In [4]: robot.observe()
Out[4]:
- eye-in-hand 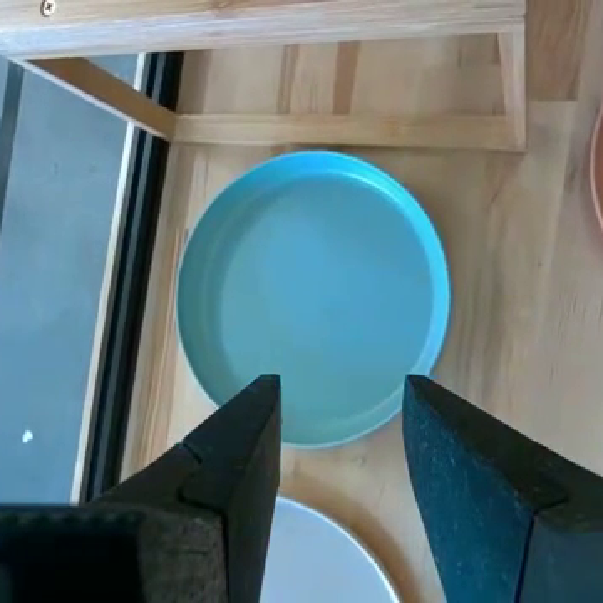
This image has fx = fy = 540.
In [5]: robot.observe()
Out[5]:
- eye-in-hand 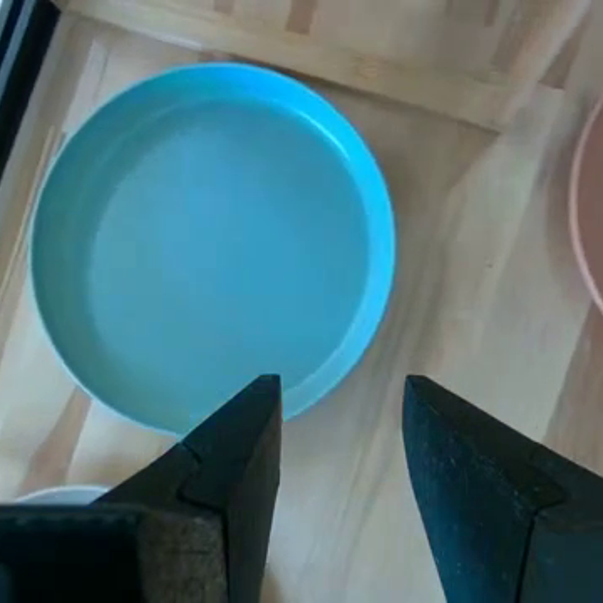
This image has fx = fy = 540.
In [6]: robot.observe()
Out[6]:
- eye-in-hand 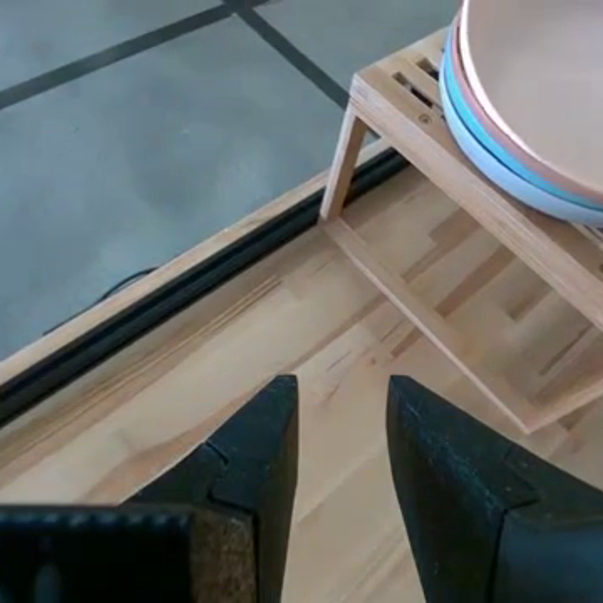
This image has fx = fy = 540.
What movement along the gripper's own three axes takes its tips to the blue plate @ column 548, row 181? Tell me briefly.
12.2 centimetres to the right, 1.9 centimetres up and 19.9 centimetres forward.
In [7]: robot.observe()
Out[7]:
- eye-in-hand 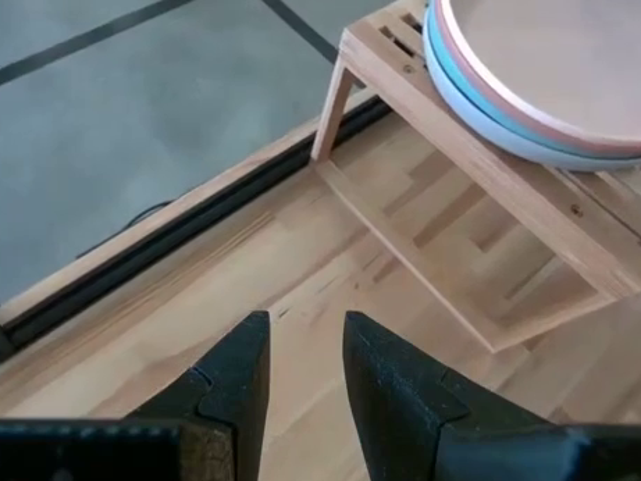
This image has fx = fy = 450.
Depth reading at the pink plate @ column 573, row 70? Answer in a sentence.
I'd say 28.7 centimetres.
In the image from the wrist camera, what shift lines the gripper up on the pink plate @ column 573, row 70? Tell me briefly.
Approximately 18.4 centimetres to the right and 6.9 centimetres up.
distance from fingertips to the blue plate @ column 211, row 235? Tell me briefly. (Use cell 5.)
Around 19.5 centimetres, I'd say.
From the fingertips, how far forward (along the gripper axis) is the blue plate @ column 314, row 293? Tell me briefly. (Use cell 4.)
The blue plate @ column 314, row 293: 24.4 centimetres.
